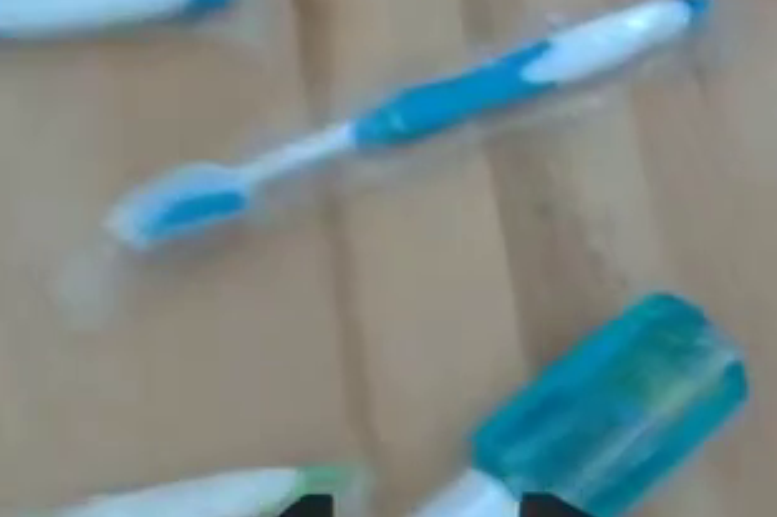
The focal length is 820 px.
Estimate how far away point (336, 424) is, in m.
0.193
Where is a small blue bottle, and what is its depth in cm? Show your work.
Location: (624, 407)
Edge pixels: (523, 388), (627, 508)
Size in the image = sqrt((627 - 523)^2 + (508 - 388)^2) = 159 px
Actual size ≈ 3.8 cm
Depth = focal length * actual size / size in the image = 820 * 3.8 / 159 = 19.6 cm
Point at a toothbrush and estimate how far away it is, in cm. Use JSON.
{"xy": [203, 192], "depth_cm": 18.9}
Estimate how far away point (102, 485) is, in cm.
18.1
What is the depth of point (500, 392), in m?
0.203
